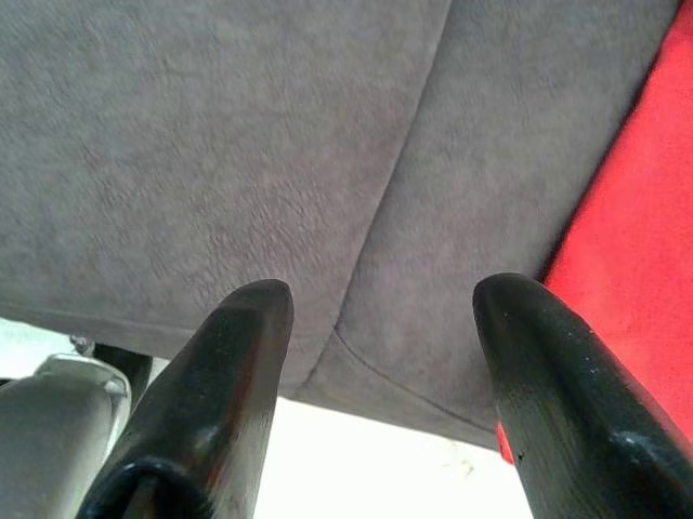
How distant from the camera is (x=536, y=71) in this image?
25.2 centimetres

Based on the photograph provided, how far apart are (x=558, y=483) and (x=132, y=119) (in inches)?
7.88

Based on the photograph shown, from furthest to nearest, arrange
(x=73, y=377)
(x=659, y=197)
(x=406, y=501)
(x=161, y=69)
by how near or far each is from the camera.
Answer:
(x=406, y=501)
(x=73, y=377)
(x=659, y=197)
(x=161, y=69)

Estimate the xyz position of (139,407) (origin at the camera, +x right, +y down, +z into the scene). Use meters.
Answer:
(-0.029, 0.021, 0.060)

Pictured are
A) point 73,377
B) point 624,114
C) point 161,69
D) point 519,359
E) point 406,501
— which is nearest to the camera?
point 519,359

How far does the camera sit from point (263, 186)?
8.54 inches

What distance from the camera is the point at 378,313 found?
10.24 inches

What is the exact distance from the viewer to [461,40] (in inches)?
9.67

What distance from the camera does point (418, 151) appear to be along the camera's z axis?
243 millimetres

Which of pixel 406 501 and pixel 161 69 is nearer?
pixel 161 69

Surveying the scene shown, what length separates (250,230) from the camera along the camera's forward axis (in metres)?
0.221

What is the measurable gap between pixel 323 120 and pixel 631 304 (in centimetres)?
17.3

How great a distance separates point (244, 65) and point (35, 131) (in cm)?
9.2

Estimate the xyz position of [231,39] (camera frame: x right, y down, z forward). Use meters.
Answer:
(-0.052, -0.097, 0.197)

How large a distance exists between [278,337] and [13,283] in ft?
0.661

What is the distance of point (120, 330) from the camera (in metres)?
0.245

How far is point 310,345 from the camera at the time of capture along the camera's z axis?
10.75 inches

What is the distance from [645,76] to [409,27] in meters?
0.145

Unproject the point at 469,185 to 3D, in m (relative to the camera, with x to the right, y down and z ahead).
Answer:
(0.069, -0.039, 0.248)

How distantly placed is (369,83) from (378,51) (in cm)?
1.8

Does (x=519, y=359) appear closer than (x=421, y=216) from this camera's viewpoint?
Yes

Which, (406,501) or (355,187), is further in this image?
(406,501)

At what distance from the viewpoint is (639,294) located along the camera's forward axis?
20.6cm
